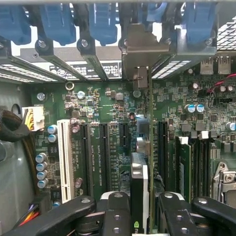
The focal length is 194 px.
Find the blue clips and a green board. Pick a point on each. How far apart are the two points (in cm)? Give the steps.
Blue clips: at (54, 21), depth ~ 7.8 cm
Green board: at (115, 99), depth ~ 20.4 cm
Difference in the image plane ~ 2.4 cm
Depth difference = 20.4 - 7.8 = 12.6 cm
Distance = sqrt(difference in the image plane**2 + depth difference**2) = sqrt(2.4**2 + 12.6**2) = 12.8 cm
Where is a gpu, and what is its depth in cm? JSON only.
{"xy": [139, 182], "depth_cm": 12.5}
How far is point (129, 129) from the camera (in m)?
0.206
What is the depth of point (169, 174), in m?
0.211
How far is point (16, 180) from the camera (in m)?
0.182
